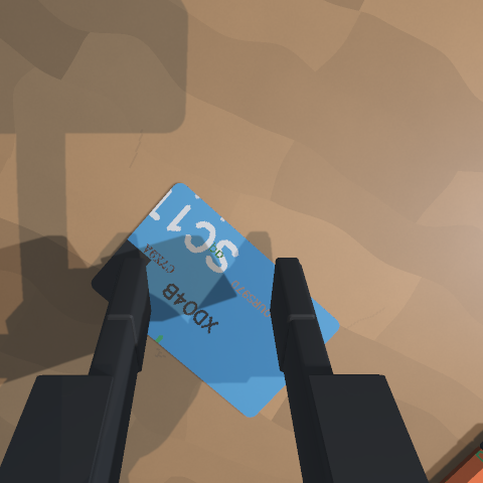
**Question:** Give me the depth of the card.
**Answer:** 159 mm

**Question:** How far are the fingers' ends from pixel 458,133?
**Answer:** 109 mm

**Question:** How far ahead, along the approach direction, is pixel 98,125 from the gripper fingers?
**Answer:** 43 mm

**Question:** What direction, left or right, puts the gripper in line with pixel 98,125?
**Answer:** left

